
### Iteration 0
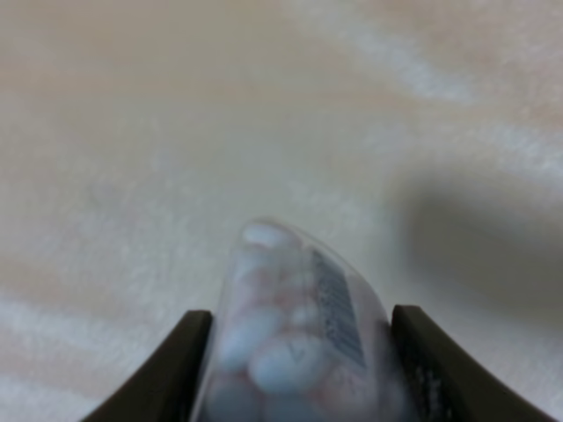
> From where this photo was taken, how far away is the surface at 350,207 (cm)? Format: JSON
{"result_cm": 20.4}

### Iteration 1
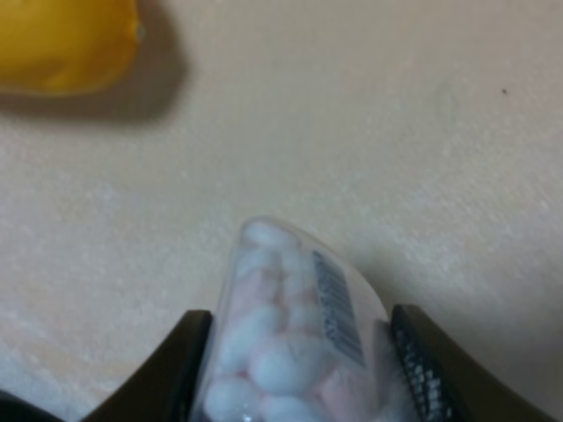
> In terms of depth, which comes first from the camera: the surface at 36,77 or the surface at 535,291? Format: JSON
{"result": "surface at 36,77"}
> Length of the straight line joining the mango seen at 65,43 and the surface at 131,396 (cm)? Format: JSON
{"result_cm": 10.1}
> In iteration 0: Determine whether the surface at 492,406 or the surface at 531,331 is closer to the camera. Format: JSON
{"result": "surface at 492,406"}
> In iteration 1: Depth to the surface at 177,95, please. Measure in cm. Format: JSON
{"result_cm": 19.0}
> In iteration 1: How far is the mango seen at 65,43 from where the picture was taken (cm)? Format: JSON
{"result_cm": 14.3}
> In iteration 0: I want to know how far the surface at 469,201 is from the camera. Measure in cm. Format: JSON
{"result_cm": 20.2}
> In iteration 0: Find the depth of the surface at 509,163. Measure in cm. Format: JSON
{"result_cm": 19.6}
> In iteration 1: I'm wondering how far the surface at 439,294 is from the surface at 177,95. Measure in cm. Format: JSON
{"result_cm": 11.9}
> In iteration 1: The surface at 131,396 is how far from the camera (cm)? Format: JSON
{"result_cm": 8.1}
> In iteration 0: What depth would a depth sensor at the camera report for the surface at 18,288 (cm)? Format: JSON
{"result_cm": 22.3}
